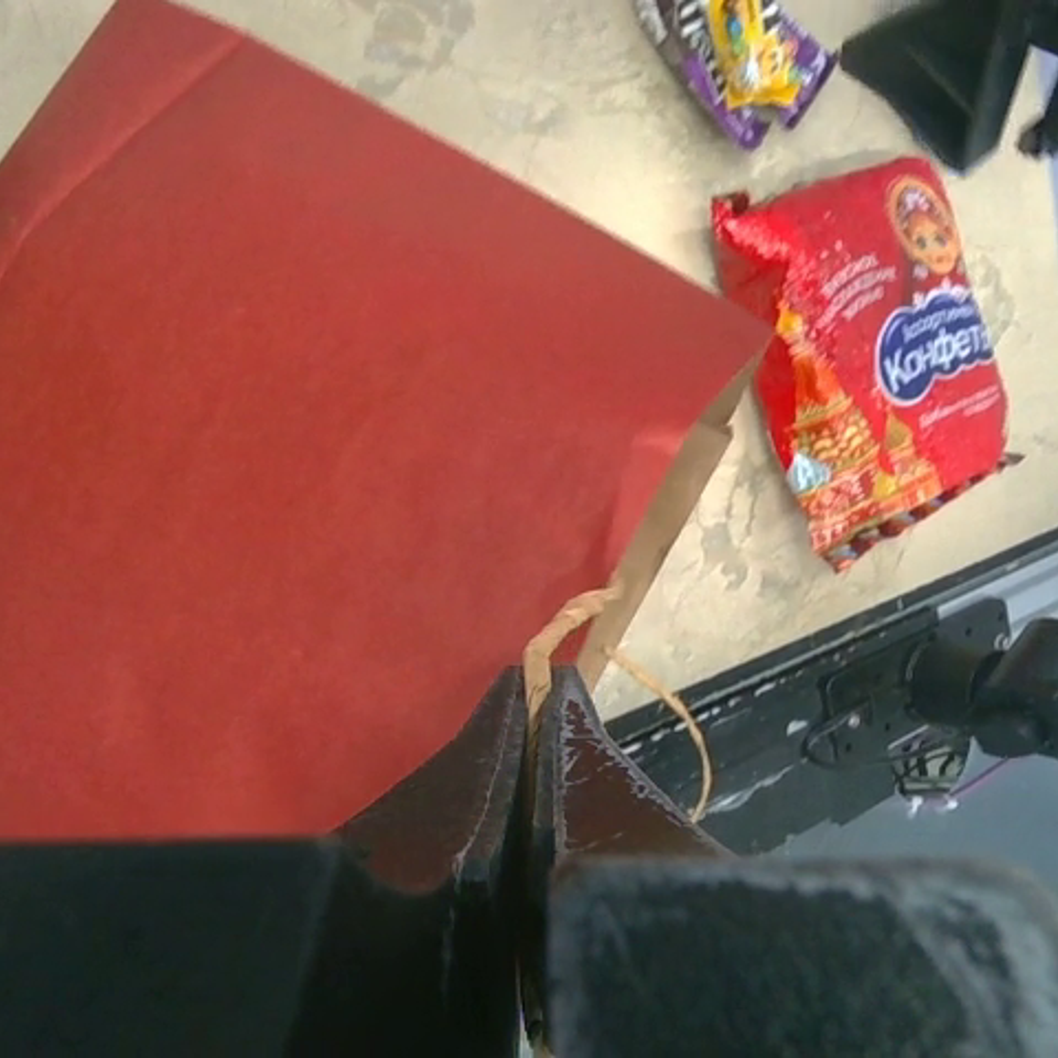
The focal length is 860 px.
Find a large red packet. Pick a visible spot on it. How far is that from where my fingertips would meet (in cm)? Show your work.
Where the fingertips would meet: at (541, 681), depth ≈ 14.8 cm
Large red packet: at (878, 373), depth ≈ 53.9 cm
Ahead = object depth − fingertip depth = 53.9 − 14.8 = 39.1 cm
Right of the fingertips ≈ 19.1 cm
Down from the fingertips ≈ -12.8 cm
Total distance = √(ahead² + right² + down²) = √(39.1² + 19.1² + (-12.8)²) = 45.4 cm
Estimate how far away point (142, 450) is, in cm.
20.3
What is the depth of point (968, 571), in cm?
68.6
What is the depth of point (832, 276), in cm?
51.5
